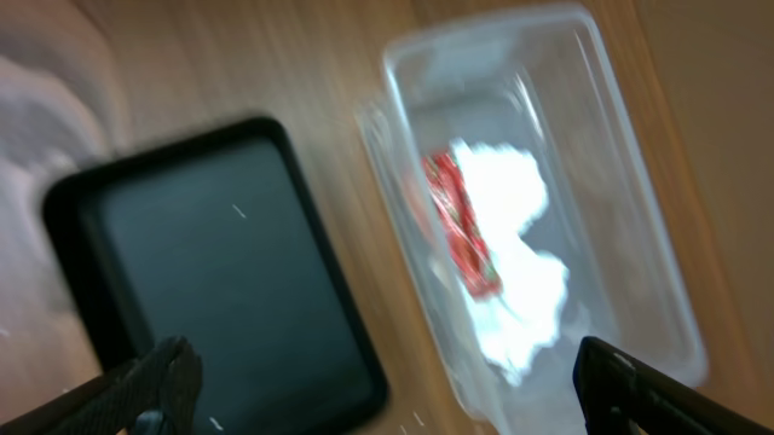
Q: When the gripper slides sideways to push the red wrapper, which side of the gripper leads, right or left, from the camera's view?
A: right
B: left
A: A: right
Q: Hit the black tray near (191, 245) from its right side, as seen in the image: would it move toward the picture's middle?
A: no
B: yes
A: A: no
